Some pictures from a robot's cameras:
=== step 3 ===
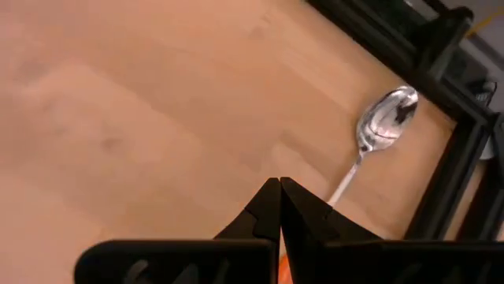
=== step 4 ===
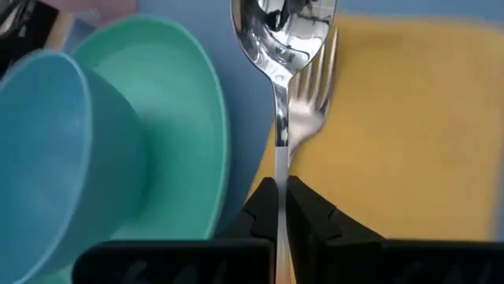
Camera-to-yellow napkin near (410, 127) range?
About 13.2 centimetres from the camera.
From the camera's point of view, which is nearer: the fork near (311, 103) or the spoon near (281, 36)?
the spoon
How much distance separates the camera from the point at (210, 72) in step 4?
About 17.6 centimetres.
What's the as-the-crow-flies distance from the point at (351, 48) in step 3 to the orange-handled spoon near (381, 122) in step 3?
Close to 7.7 centimetres.
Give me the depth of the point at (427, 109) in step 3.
25.9 centimetres.
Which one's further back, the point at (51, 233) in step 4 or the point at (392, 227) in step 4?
The point at (51, 233) in step 4 is deeper.
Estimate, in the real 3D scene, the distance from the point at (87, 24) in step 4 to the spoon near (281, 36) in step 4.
~29.1 centimetres
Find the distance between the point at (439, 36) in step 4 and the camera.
Its depth is about 13.7 centimetres.
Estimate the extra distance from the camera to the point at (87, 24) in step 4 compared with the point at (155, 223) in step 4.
By about 9.9 centimetres.
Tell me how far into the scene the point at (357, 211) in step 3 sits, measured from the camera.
23.7 centimetres from the camera.
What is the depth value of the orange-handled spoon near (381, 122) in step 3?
That's 24.1 centimetres.
